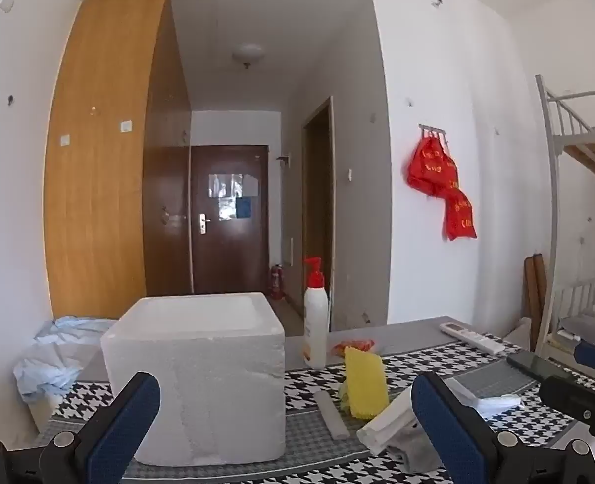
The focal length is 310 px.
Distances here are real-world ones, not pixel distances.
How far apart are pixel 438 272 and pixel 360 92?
4.119ft

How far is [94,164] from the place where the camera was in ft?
4.144

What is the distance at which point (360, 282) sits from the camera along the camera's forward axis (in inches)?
76.34

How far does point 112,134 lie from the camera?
50.30 inches

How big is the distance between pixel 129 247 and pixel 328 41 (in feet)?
7.366

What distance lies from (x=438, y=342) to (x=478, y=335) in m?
0.104

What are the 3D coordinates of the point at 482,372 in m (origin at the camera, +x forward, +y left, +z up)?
(0.459, -0.355, -0.231)

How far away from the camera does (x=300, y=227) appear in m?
3.250

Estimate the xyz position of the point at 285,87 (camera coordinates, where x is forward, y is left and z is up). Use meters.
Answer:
(3.228, 0.122, 1.800)

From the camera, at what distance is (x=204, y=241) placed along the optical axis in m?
3.863

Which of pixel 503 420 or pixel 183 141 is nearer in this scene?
pixel 503 420

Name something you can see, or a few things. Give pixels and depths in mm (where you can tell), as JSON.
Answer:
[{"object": "grey cloth", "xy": [417, 453], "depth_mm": 256}, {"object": "yellow mesh sponge", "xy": [363, 381]}, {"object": "white foam box", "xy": [199, 376], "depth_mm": 255}, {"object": "red-capped pump bottle", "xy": [315, 322], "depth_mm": 512}, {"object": "thin grey strip", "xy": [332, 414], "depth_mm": 362}]

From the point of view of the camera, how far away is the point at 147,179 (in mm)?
1461

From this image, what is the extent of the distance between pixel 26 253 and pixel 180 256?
1785 millimetres

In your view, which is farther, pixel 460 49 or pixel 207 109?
pixel 207 109

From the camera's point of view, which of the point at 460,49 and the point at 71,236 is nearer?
the point at 71,236

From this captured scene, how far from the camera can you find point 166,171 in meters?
2.062

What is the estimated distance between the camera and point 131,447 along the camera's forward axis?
0.226 ft
